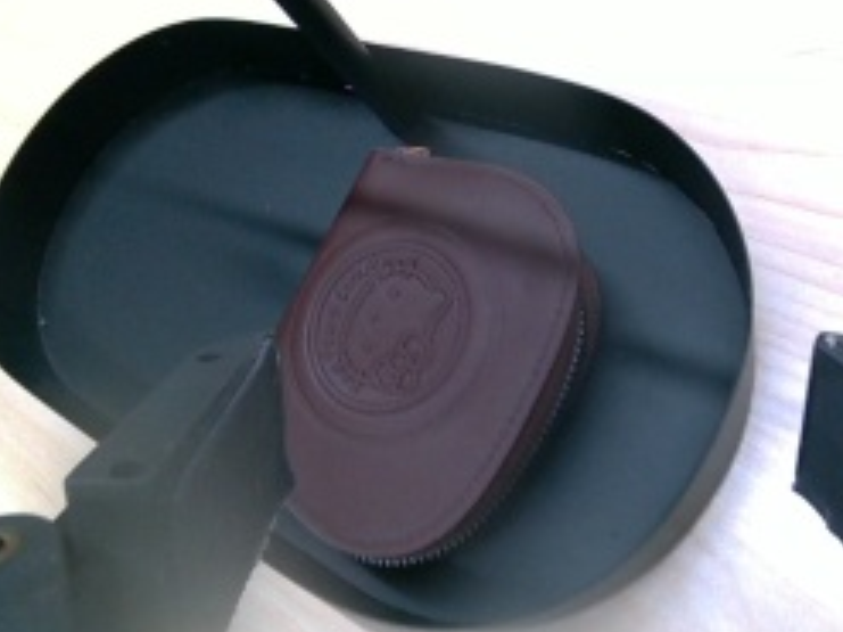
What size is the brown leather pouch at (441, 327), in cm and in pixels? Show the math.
Real size ≈ 10.5 cm
Edge pixels: (331, 540), (520, 176)
Size in the image = √((520 − 331)² + (540 − 176)²) = 410 px
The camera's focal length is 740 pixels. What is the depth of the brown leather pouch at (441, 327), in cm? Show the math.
Distance = focal length × real size / size in the image = 740 × 10.5 / 410 = 19.0 cm
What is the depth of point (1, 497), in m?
0.27
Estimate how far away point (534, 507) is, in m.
0.20
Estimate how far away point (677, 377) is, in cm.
19.5
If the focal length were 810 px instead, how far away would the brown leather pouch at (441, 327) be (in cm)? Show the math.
Distance = focal length × real size / size in the image = 810 × 10.5 / 410 = 20.7 cm
